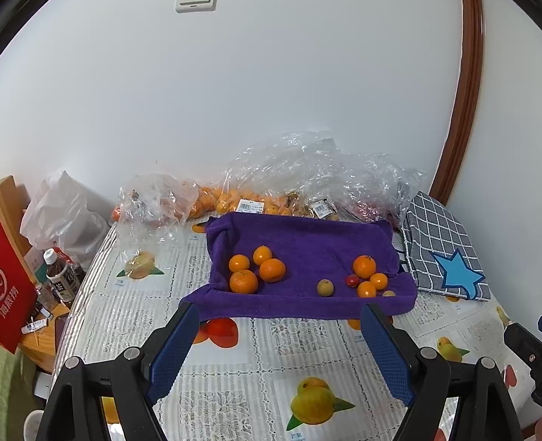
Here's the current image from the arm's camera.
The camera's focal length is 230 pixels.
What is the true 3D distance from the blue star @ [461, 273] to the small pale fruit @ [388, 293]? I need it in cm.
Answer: 24.3
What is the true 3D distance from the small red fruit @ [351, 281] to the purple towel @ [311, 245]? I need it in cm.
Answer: 11.8
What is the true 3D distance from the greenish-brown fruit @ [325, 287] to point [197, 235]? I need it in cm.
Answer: 26.3
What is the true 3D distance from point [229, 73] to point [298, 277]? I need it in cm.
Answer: 46.2
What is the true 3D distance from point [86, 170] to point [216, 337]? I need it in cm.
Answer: 58.3
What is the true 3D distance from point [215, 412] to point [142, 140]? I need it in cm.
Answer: 57.4
